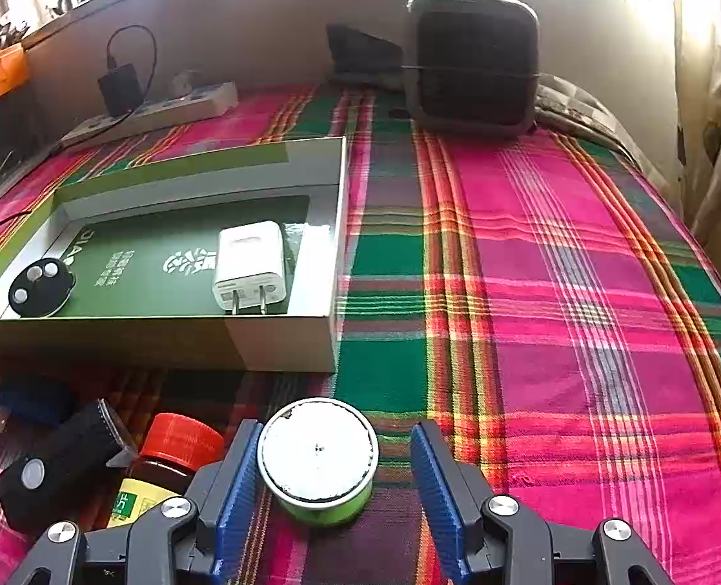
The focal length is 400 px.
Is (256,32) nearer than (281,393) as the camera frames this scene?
No

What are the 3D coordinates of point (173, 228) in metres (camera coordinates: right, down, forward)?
(-0.121, -0.044, 0.237)

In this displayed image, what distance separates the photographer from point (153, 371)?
0.158 metres

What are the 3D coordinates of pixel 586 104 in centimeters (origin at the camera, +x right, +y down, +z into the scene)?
(26.4, -22.4, 37.1)

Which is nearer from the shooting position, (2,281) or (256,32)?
(2,281)

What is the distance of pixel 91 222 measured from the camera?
25.7 centimetres

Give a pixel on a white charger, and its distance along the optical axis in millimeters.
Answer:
(252,266), 173 millimeters

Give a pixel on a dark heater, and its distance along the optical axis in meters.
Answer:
(473, 66), 0.279 meters

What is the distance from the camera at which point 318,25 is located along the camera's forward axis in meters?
0.423

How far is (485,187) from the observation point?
0.259 metres

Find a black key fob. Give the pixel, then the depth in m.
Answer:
[42, 287], 0.181 m

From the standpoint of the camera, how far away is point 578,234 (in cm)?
22.1

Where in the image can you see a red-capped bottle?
(170,460)

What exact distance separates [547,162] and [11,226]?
51.6cm

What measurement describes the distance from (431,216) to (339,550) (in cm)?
18.5

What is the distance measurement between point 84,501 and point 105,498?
0.036ft

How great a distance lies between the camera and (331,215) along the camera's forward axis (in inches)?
9.08

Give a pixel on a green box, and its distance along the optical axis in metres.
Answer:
(144,344), 0.146 metres

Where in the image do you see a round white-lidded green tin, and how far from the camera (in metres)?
[318, 460], 0.102 metres

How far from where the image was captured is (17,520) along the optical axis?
0.283 feet

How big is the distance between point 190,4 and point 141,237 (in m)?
0.401

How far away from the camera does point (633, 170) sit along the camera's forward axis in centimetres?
30.2

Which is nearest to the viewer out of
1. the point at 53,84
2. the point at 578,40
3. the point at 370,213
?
the point at 370,213
